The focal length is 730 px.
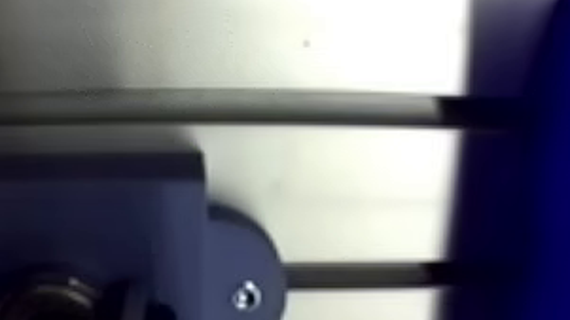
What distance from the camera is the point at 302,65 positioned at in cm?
18.5

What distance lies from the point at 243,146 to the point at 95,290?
54mm

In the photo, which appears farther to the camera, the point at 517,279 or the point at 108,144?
the point at 517,279

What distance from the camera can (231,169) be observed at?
0.19 metres

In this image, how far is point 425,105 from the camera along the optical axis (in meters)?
0.20

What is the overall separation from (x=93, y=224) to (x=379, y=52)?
8.4 centimetres

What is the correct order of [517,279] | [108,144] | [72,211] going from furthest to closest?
1. [517,279]
2. [108,144]
3. [72,211]

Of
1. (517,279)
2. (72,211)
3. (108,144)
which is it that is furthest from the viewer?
(517,279)

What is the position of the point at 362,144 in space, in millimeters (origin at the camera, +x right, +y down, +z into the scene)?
(21, -4, 195)

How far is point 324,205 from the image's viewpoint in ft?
0.66

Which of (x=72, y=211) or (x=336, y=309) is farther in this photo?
(x=336, y=309)

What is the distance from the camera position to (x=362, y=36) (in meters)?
0.18

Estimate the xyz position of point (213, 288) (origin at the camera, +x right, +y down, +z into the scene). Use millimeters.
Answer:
(-19, 35, 194)

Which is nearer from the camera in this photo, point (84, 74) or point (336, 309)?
point (84, 74)

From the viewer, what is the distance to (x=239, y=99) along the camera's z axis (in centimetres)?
19.3

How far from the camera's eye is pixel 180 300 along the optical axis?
17.5 centimetres

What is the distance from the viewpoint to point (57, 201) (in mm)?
164

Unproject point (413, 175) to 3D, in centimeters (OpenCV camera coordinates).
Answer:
(3.6, 0.4, 20.0)

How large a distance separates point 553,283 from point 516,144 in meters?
0.04

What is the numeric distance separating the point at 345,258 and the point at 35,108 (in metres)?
0.10

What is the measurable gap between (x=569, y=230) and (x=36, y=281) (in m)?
0.14

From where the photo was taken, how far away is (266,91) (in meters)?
0.19
